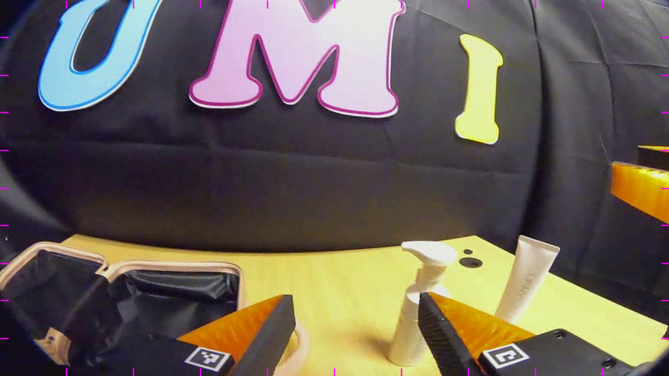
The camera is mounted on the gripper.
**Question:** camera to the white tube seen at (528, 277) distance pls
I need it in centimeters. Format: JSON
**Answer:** {"result_cm": 24.2}

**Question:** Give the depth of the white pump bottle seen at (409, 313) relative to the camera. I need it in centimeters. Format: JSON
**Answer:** {"result_cm": 20.6}

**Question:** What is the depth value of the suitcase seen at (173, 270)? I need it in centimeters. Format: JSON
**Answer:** {"result_cm": 33.1}

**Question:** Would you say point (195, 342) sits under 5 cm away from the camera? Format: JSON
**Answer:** {"result": false}

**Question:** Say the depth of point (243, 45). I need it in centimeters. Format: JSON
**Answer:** {"result_cm": 35.2}

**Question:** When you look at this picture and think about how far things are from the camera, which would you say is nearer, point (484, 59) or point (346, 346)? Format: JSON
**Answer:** {"result": "point (346, 346)"}

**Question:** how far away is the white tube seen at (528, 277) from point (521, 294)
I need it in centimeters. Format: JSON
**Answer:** {"result_cm": 3.1}

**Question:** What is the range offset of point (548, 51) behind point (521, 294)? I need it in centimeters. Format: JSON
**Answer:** {"result_cm": 25.6}

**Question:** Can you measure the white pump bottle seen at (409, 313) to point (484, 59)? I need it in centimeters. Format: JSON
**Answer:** {"result_cm": 62.4}

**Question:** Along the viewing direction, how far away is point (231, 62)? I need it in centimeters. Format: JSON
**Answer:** {"result_cm": 35.8}

